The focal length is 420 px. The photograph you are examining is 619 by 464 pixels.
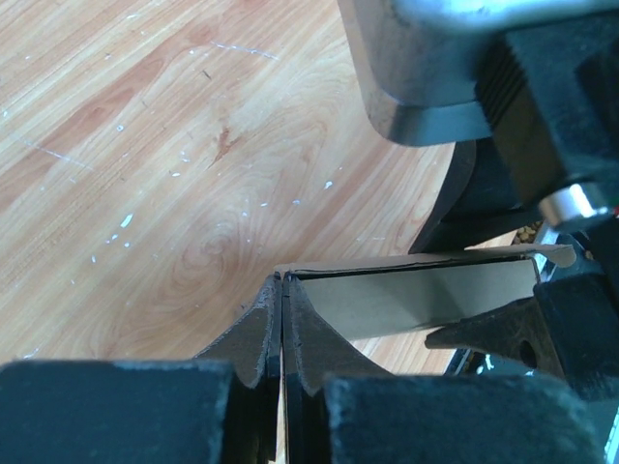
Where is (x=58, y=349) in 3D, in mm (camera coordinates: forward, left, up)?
(196, 123, -57)

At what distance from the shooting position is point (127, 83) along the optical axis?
0.238 m

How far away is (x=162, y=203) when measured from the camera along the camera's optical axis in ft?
0.757

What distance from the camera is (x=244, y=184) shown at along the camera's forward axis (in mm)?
252

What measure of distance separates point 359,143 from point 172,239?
0.467 ft

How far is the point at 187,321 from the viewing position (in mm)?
222

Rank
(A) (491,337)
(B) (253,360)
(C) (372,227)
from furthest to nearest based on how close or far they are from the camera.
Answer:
(C) (372,227) > (A) (491,337) > (B) (253,360)

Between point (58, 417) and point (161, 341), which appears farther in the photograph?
point (161, 341)

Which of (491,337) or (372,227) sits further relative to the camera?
(372,227)

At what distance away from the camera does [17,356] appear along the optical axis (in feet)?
0.618

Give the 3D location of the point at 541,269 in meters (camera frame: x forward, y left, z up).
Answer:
(0.184, -0.099, -0.016)

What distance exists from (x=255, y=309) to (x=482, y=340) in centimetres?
8.4

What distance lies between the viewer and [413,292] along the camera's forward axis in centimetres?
16.5

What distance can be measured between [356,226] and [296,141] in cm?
6.8

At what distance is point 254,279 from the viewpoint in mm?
241

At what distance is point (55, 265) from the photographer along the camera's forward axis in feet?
0.667

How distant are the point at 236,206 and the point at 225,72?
89 mm
